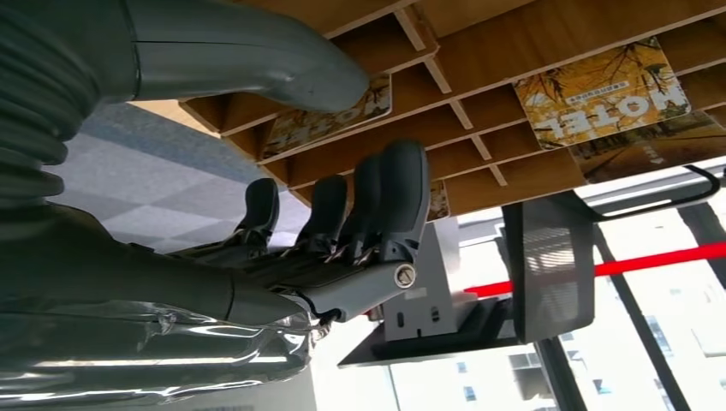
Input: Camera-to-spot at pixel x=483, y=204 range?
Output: 0.247 m
